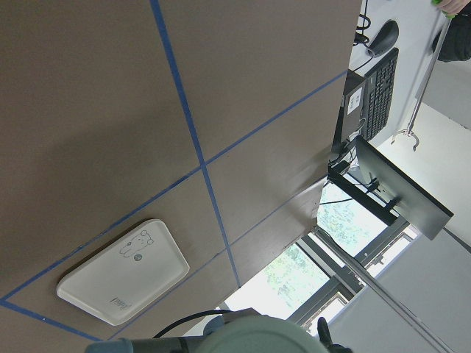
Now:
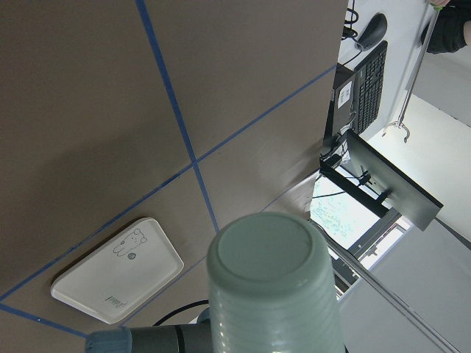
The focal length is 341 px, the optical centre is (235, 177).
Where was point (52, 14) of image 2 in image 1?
[68, 13]
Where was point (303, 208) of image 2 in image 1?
[310, 214]
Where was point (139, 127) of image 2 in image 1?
[149, 128]
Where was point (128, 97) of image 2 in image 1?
[139, 97]
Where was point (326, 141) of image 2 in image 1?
[335, 147]
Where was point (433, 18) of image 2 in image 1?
[445, 26]
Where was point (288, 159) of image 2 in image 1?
[297, 164]
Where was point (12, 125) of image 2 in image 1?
[25, 122]
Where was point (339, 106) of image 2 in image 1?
[349, 112]
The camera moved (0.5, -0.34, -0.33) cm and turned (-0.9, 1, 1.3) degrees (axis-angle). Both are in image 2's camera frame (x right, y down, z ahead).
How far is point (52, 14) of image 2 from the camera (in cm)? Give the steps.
In image 1: (68, 13)
Lens distortion: small
Corrected for the turn = (68, 13) rotated by (0.9, -1, -1.3) degrees = (55, 9)
Shift in y = 9 - 14 = -5 px, too small to triangulate
Depth by eye ≈ 33.9 cm
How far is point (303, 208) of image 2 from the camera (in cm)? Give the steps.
In image 1: (310, 214)
Lens distortion: small
Corrected for the turn = (310, 214) rotated by (0.9, -1, -1.3) degrees = (304, 207)
Shift in x = 304 - 303 = 1 px, too small to triangulate
Depth by eye ≈ 127.8 cm
